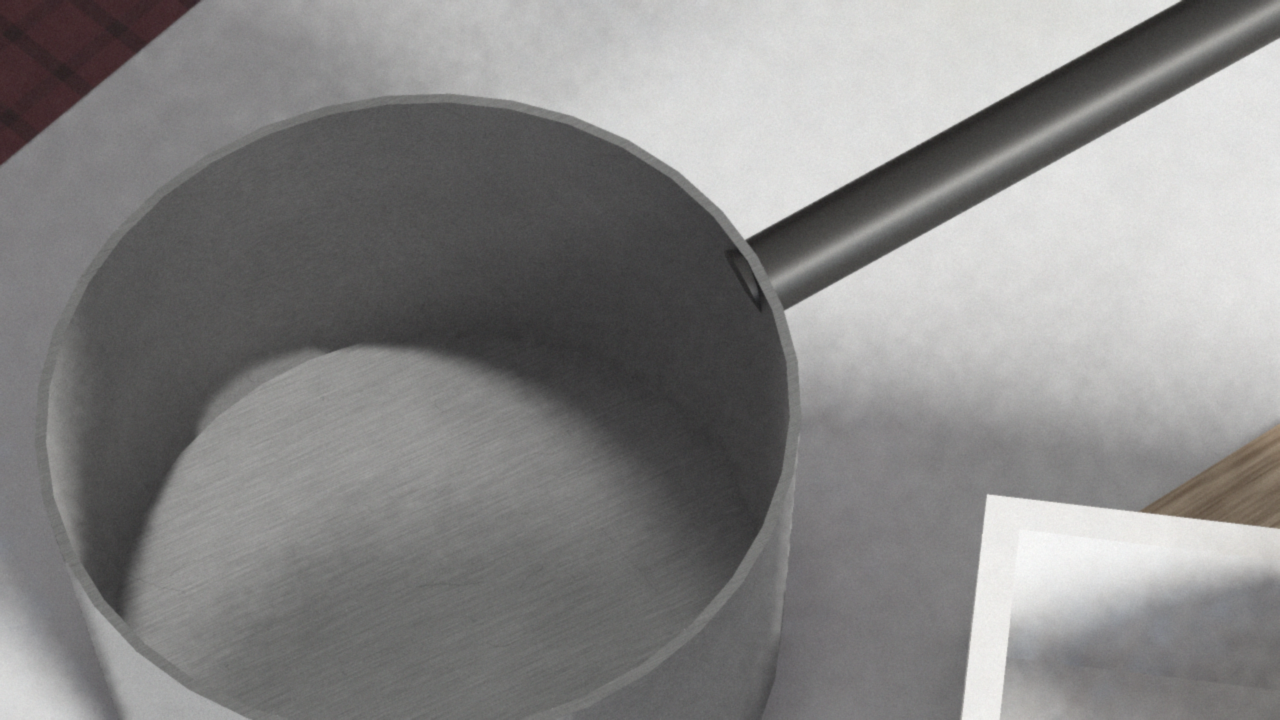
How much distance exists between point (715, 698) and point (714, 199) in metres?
0.215

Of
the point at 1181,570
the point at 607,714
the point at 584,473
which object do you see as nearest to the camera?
the point at 607,714

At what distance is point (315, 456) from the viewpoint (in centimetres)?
110.5

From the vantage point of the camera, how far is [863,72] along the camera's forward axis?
118.3 centimetres

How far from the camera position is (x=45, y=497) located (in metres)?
0.970

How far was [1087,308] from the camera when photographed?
1134 mm

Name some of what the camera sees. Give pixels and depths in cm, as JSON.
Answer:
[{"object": "pot", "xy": [483, 401], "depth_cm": 111.5}]

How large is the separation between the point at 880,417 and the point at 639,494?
0.251 ft

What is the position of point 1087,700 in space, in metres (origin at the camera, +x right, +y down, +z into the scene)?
(0.126, 0.096, 1.058)

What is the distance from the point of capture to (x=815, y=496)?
110.0cm

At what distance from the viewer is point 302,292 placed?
1095 millimetres

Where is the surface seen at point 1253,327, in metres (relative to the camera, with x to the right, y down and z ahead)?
(0.184, -0.010, 1.130)

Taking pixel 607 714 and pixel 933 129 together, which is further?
pixel 933 129

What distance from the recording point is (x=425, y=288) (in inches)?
43.67

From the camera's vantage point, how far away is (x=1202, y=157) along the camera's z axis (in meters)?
1.163

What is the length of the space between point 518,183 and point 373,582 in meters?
0.123

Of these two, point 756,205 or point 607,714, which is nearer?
point 607,714

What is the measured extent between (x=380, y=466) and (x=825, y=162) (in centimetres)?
17.3
